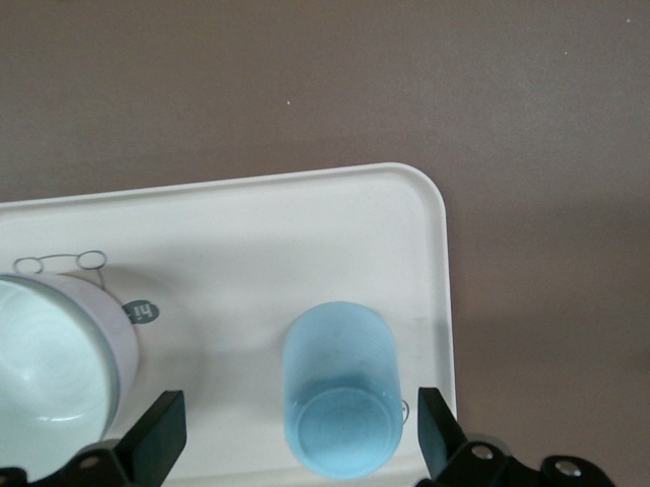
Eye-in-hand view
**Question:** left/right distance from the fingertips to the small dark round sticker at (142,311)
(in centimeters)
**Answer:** Left 11.0 cm.

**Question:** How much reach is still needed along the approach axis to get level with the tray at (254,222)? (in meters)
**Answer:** About 0.089 m.

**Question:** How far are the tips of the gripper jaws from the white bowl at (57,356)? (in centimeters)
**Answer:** About 17.5 cm.

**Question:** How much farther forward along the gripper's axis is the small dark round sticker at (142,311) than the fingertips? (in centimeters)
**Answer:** About 9.1 cm.

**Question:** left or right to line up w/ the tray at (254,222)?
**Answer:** Left.

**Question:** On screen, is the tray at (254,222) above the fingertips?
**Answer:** Yes.

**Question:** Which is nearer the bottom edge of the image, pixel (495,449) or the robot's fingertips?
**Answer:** Pixel (495,449).

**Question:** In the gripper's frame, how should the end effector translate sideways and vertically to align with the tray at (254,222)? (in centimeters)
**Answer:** Left 3.6 cm; up 7.1 cm.

